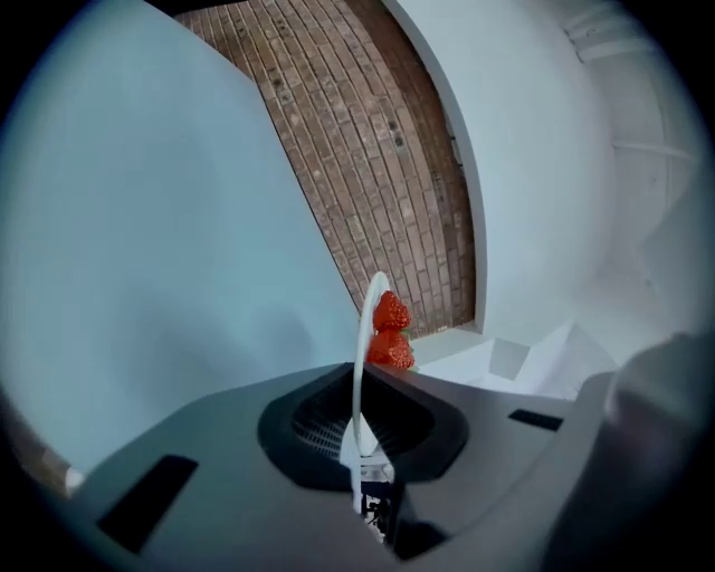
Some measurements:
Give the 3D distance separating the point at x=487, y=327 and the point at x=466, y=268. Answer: Looks like 14.8 inches.
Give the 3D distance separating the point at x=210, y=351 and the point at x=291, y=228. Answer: Looks like 14.3 inches.
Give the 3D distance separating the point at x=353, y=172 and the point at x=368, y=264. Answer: Looks like 15.4 inches.
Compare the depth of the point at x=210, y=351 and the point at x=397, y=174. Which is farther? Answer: The more distant is the point at x=397, y=174.
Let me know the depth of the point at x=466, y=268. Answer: Looks like 30.9 inches.
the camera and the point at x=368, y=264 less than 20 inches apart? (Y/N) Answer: N.
